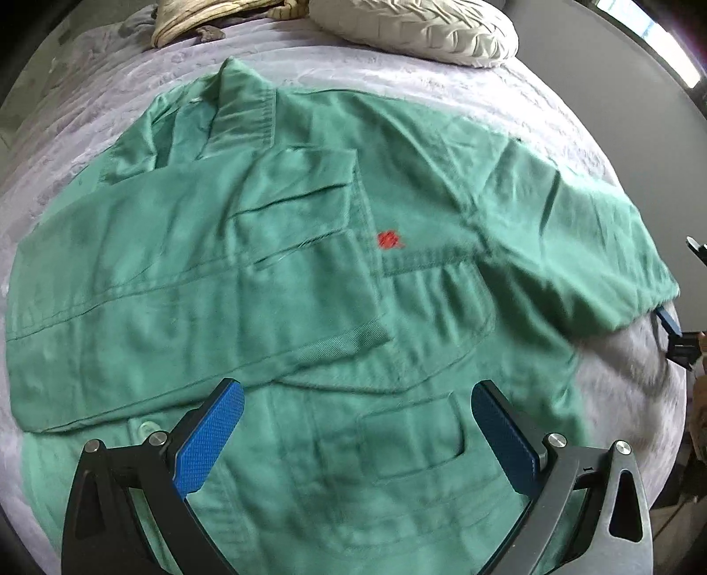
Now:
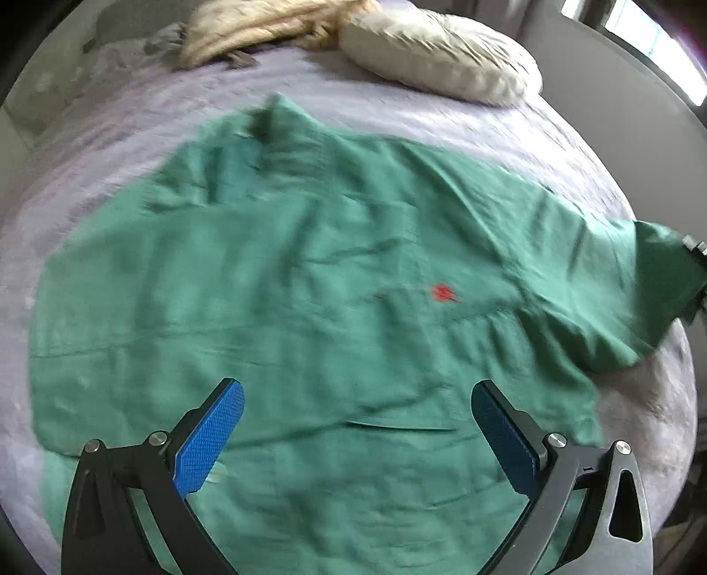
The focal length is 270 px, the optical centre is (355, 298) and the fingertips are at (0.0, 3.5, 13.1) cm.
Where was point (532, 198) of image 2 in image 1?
[498, 146]
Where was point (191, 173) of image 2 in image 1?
[146, 141]
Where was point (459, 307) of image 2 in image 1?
[407, 254]
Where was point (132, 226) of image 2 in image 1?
[89, 198]
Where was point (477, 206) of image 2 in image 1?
[431, 151]
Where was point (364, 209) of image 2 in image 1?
[304, 157]
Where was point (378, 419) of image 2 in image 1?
[313, 378]
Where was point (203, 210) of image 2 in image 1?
[151, 174]
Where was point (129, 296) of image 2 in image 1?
[85, 265]
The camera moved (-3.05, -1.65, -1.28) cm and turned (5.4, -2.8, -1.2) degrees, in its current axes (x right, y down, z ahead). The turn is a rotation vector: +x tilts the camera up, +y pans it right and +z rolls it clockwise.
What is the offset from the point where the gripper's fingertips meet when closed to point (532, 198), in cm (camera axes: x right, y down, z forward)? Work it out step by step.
Same point in image 1: (498, 146)
Lens distortion: too large to triangulate
Depth ≈ 21.1 cm
Right of the camera ≈ 17.4 cm
Down from the camera ≈ -9.9 cm
From the fingertips = (right, down, depth) - fingertips = (17.4, -9.9, 21.1) - (0.0, 3.5, 13.1) = (17.4, -13.4, 8.0) cm
If I closed now, would that point be between the fingertips? no
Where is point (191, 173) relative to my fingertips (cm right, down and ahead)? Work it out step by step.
Same point in image 1: (146, 141)
Lens distortion: too large to triangulate
Depth ≈ 18.2 cm
Right of the camera ≈ -14.1 cm
Down from the camera ≈ -10.7 cm
From the fingertips = (right, down, depth) - fingertips = (-14.1, -10.7, 18.2) - (0.0, 3.5, 13.1) = (-14.1, -14.2, 5.1) cm
If I closed now, would that point be between the fingertips? no
